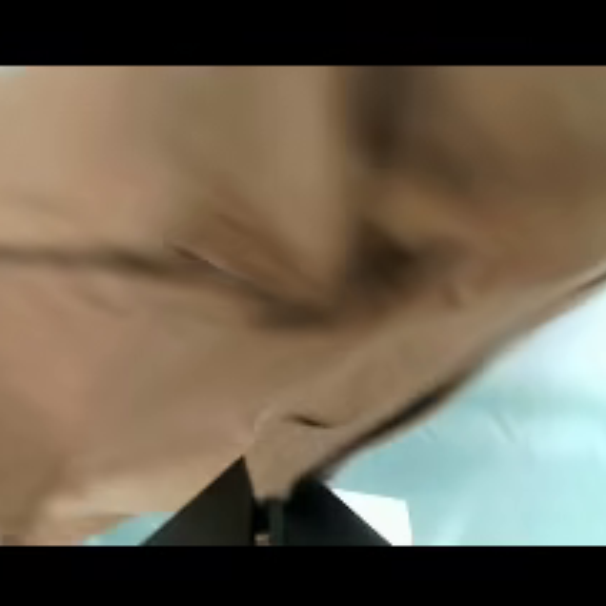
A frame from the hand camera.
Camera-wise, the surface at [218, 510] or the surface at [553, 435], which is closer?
The surface at [218, 510]

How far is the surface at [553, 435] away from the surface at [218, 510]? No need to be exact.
Approximately 16 centimetres

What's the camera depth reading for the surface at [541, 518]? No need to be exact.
Approximately 28 centimetres

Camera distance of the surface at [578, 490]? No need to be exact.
Approximately 26 centimetres

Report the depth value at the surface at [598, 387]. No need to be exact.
Approximately 24 centimetres

